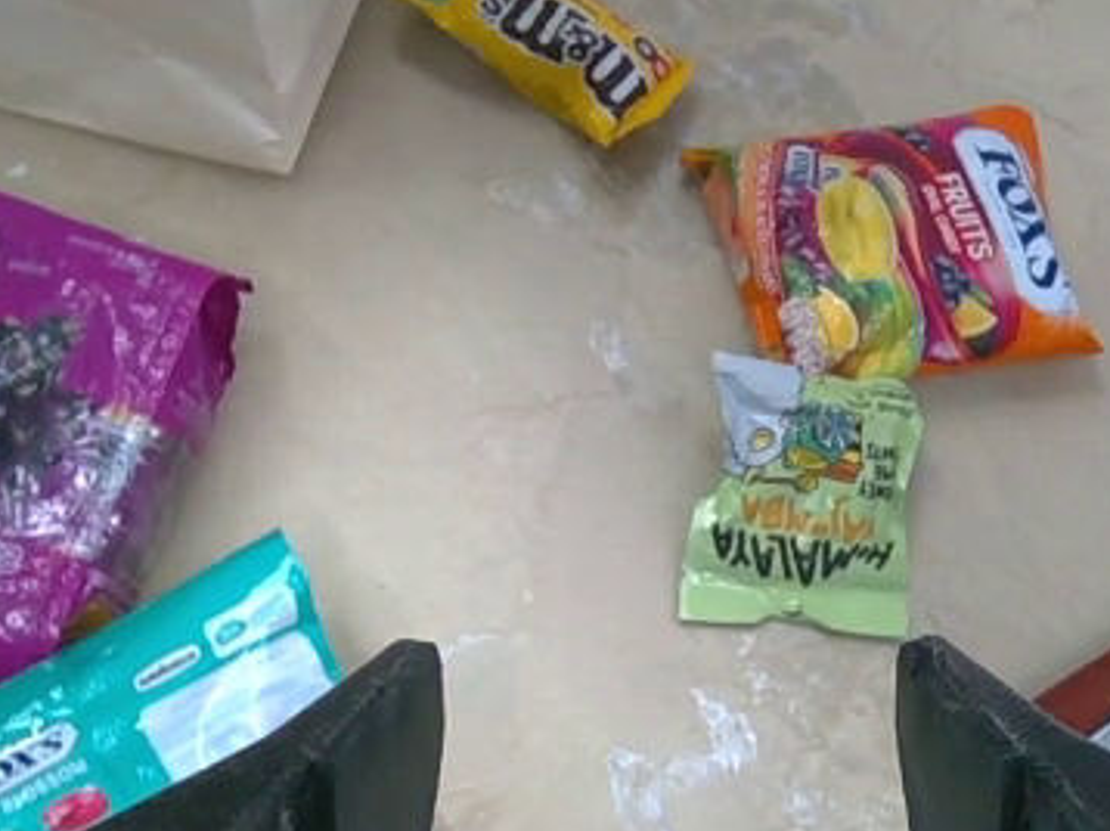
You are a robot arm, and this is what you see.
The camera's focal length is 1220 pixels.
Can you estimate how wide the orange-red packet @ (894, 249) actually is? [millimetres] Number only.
130
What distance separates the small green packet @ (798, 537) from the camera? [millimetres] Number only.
459
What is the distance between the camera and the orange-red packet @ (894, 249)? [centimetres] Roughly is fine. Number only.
48
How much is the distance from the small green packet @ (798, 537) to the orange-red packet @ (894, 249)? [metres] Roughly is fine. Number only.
0.12
